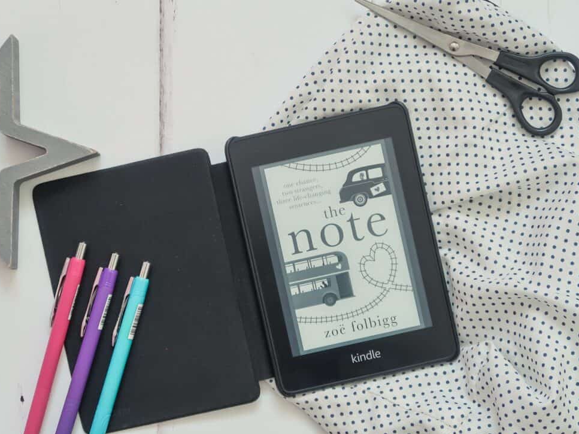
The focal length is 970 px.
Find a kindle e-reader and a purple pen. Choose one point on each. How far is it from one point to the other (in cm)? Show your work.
Kindle e-reader: pixel (343, 248), depth ≈ 63.5 cm
Purple pen: pixel (84, 355), depth ≈ 62.8 cm
Gap in the image plane ≈ 18.2 cm
Depth gap = 63.5 - 62.8 = 0.7 cm
Distance = sqrt(gap in the image plane^2 + depth gap^2) = sqrt(18.2^2 + 0.7^2) = 18.2 cm
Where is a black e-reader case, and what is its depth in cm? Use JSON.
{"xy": [183, 283], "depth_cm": 63.8}
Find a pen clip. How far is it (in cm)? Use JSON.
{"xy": [58, 290], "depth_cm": 63.9}
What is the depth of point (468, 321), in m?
0.627
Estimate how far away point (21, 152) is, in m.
0.649
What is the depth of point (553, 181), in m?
0.611
